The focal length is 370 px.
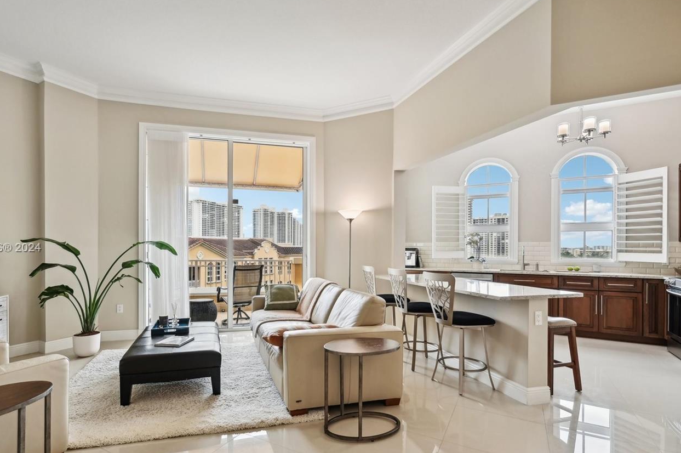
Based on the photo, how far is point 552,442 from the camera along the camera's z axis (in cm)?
247

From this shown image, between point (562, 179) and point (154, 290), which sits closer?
point (154, 290)

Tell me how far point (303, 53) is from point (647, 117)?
4.97 metres

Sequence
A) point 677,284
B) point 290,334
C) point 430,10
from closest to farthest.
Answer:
point 290,334 < point 430,10 < point 677,284

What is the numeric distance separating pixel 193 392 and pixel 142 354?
0.58m

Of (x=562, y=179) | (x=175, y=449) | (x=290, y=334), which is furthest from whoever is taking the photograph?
(x=562, y=179)

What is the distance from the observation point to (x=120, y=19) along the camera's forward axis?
3389 mm

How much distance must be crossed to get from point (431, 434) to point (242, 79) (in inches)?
171

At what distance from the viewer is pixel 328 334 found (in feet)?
9.12

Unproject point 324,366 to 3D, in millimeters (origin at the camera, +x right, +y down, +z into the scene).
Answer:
(-127, 1028, 2657)

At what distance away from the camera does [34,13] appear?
324 centimetres

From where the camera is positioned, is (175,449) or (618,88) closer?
(175,449)

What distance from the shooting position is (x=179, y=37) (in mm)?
3726

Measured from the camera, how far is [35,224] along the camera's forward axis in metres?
4.13

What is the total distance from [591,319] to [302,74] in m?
5.03

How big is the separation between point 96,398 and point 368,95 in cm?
477

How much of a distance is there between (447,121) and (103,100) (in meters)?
4.43

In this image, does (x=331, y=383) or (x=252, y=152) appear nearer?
(x=331, y=383)

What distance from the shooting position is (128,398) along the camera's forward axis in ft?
8.86

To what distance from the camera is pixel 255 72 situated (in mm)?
4516

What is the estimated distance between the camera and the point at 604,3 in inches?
121

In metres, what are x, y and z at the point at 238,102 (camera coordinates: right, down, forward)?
(-1.51, -1.79, 5.39)

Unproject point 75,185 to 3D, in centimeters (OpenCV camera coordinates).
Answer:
(-336, -52, 443)
